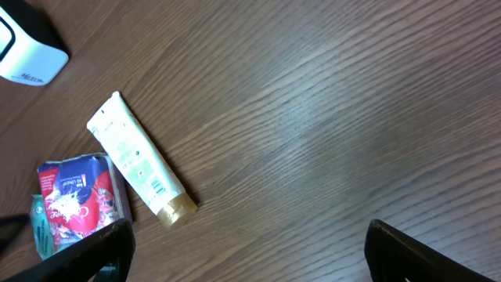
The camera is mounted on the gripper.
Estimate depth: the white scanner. 370 mm.
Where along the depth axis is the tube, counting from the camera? 366 mm.
